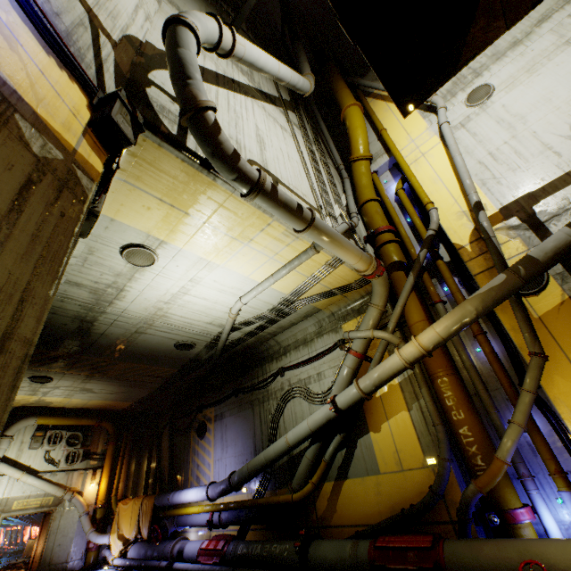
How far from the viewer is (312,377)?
34.1 ft

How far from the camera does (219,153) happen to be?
4812 mm

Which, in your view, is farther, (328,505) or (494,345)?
(328,505)

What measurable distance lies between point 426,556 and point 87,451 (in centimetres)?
1794

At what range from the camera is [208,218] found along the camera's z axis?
640cm

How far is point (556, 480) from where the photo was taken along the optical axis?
18.1 ft

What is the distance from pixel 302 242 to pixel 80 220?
201 inches

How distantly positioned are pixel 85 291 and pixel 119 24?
6.19 meters

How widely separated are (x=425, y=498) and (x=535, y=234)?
22.5 ft

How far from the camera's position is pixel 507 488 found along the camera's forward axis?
5.84 metres

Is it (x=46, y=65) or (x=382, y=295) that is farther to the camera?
(x=382, y=295)

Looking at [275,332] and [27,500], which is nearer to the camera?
[275,332]

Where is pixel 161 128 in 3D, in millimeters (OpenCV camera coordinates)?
(-2110, -2654, 4840)

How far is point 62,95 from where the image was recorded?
10.6ft

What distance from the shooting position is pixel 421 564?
5.43 meters

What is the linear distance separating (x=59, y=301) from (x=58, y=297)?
0.19 meters

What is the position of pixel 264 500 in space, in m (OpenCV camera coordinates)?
(-0.65, 6.62, 8.81)

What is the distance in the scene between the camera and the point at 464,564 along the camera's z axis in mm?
5086

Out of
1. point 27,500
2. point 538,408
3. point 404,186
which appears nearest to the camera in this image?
point 538,408

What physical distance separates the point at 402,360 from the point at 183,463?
12947 mm

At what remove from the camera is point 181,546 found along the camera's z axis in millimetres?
10633

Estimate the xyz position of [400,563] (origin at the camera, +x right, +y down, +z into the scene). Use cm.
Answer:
(227, 551, 566)

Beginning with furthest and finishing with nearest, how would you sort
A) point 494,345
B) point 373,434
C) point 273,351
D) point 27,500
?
point 27,500 > point 273,351 > point 373,434 > point 494,345
